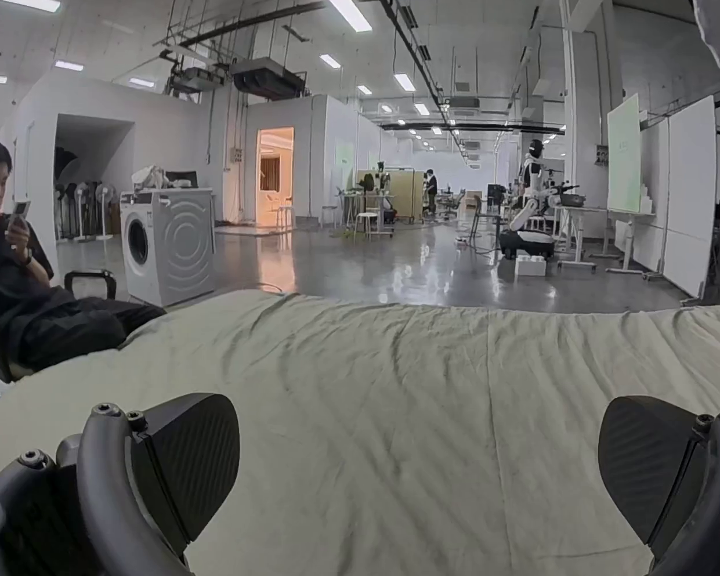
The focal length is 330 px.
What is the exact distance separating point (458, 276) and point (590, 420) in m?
3.082

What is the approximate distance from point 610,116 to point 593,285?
253.8 cm

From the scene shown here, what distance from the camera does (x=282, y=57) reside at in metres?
6.105

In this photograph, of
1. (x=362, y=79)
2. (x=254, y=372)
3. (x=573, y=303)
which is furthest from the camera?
(x=362, y=79)

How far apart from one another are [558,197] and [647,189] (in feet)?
3.791

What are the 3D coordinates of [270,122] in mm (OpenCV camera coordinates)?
(-2278, -3813, 7058)

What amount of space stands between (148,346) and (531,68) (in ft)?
26.631

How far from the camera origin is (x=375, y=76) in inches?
271.37

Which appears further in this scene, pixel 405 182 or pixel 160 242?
pixel 405 182

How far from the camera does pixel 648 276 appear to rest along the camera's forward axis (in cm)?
258.0

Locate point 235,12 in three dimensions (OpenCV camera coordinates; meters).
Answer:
(-3.018, -5.631, 5.134)

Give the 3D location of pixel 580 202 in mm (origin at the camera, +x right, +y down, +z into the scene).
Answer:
(2669, -986, 3304)

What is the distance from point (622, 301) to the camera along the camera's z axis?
2.178 m

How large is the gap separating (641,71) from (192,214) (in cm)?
875.4

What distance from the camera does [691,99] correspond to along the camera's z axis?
420.8 cm

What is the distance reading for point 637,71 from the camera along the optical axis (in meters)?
4.332

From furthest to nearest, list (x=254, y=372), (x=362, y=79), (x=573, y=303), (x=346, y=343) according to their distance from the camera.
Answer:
(x=362, y=79)
(x=573, y=303)
(x=346, y=343)
(x=254, y=372)

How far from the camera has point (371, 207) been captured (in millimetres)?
6623

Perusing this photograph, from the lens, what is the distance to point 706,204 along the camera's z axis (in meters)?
1.522

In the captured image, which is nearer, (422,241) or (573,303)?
(573,303)

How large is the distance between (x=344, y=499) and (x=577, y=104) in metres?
6.440

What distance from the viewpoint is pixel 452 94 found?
7064 mm
